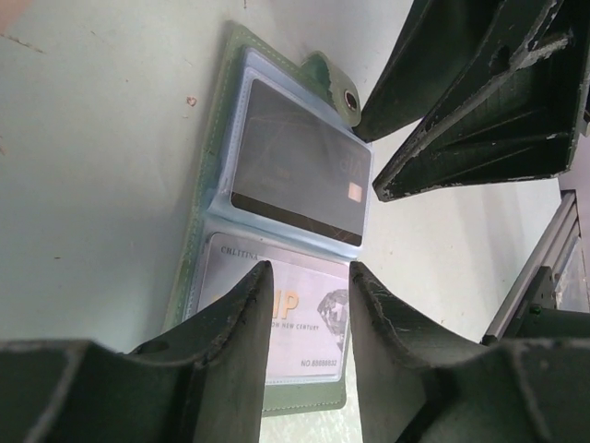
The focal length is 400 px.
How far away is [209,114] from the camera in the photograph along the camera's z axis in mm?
163

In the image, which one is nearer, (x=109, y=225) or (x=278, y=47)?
(x=109, y=225)

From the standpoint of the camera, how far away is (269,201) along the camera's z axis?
166mm

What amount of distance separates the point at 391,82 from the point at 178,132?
0.10m

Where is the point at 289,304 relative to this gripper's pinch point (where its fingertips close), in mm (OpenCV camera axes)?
(-8, 18, 27)

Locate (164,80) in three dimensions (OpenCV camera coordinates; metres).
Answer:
(-0.049, -0.053, 0.150)

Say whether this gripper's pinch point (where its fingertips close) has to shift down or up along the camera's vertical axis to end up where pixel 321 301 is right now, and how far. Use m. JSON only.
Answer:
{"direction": "down", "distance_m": 0.020}

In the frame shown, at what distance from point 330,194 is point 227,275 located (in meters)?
0.07

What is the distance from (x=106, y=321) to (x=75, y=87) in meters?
0.08

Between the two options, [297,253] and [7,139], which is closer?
[7,139]

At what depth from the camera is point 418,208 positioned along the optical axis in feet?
0.90

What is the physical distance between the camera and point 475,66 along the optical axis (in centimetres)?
13.5

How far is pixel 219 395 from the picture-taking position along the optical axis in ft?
0.21

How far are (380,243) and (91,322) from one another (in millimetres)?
163

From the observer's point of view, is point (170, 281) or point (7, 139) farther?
point (170, 281)

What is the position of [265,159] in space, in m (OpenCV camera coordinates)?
(-0.012, -0.026, 0.165)

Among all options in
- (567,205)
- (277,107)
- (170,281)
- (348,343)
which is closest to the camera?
(170,281)

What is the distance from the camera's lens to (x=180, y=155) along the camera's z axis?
153 millimetres

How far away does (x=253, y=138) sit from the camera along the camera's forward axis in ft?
0.53

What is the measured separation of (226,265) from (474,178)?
11.4 cm

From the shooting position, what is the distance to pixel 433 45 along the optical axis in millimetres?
175

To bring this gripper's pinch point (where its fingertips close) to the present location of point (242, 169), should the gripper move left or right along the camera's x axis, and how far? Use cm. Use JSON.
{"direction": "left", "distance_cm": 2.6}

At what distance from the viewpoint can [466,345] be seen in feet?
0.24

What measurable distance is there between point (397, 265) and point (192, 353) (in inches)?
7.96

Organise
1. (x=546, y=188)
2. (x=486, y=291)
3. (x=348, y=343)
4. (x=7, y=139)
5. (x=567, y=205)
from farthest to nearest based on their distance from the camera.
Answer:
(x=567, y=205)
(x=546, y=188)
(x=486, y=291)
(x=348, y=343)
(x=7, y=139)

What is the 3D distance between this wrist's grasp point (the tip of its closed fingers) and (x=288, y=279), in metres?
0.03

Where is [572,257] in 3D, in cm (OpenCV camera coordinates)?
(40.7, 5.3, 55.7)
